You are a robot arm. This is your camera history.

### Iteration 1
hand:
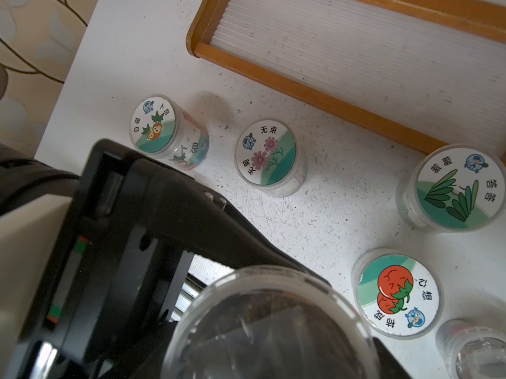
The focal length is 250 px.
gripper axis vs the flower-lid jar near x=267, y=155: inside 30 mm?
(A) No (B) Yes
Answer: B
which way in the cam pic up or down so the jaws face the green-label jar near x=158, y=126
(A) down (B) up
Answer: B
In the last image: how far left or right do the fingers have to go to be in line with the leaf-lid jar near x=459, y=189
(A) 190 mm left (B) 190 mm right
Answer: B

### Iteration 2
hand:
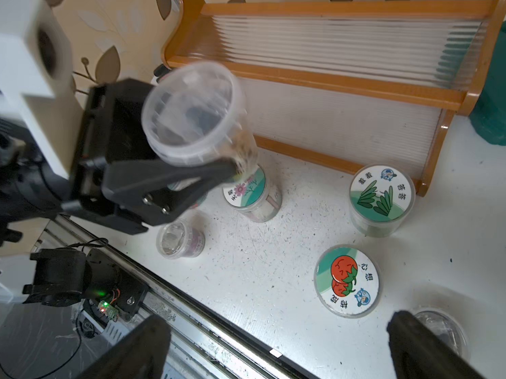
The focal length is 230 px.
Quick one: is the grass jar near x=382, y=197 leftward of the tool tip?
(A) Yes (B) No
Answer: B
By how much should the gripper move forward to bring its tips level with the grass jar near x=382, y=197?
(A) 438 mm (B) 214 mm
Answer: B
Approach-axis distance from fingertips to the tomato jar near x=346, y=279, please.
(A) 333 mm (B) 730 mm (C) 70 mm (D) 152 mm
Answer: D
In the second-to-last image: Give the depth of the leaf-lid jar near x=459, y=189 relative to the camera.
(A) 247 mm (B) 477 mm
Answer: A
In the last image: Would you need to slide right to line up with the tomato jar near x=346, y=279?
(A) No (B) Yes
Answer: B
